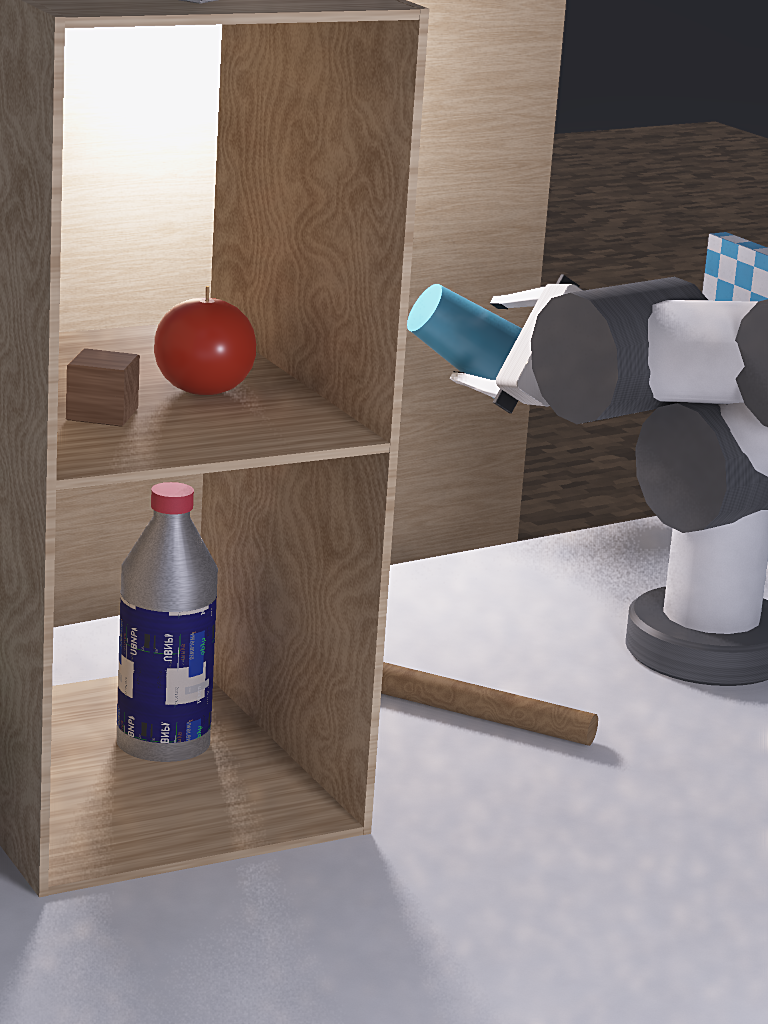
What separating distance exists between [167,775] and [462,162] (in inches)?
34.90

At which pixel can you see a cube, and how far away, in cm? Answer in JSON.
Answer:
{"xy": [102, 387], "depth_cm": 162.0}

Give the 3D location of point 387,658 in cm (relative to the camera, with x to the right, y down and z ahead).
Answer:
(0.3, 11.8, 201.7)

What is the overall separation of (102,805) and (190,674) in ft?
0.381

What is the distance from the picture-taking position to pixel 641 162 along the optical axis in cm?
731.1

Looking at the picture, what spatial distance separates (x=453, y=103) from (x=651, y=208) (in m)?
4.424

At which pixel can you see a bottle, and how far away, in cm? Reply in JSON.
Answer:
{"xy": [167, 634], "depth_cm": 177.0}

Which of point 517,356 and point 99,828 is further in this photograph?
point 517,356

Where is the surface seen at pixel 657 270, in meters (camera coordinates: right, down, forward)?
(0.675, -0.596, 6.171)

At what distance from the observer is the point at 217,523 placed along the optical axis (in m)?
1.898

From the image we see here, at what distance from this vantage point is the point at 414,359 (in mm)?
2504

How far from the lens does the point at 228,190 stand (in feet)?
5.947

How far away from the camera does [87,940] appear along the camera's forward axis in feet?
5.181

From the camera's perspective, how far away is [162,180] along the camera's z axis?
2.276m

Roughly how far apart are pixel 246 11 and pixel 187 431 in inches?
11.31

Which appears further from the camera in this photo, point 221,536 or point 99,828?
point 221,536

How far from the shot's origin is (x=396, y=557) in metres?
2.577

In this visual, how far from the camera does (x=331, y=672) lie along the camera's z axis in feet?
5.740

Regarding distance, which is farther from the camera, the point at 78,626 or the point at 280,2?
the point at 78,626
